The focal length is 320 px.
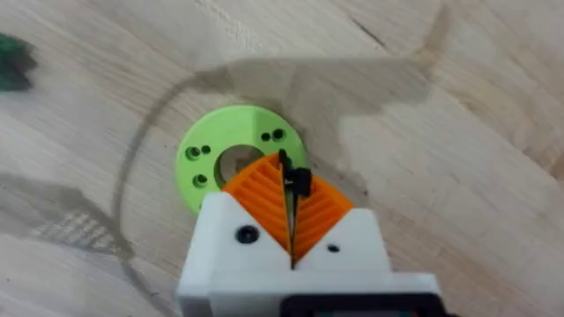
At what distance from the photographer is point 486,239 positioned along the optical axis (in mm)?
261

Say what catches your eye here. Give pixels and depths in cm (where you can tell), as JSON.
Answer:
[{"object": "small black screw", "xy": [298, 181], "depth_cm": 18.1}, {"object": "bright green ring disc", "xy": [207, 144]}]

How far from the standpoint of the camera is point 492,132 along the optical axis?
244mm

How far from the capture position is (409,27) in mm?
224

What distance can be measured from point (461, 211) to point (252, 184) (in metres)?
0.18

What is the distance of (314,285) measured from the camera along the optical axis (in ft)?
0.34

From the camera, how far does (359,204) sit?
0.25 metres

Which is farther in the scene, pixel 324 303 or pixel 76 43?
pixel 76 43

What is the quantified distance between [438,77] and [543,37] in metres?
0.08

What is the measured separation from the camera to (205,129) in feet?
0.68

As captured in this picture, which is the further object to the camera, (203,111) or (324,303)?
(203,111)

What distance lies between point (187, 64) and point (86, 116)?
0.08m

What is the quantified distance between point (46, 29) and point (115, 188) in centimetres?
11.1

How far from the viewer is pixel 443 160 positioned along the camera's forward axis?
0.804ft

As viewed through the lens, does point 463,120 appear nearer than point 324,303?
No

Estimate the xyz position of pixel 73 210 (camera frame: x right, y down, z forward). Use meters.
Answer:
(-0.150, 0.040, 0.228)

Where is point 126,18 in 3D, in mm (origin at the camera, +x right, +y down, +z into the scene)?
(-102, -87, 207)

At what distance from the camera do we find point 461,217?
25.6 cm
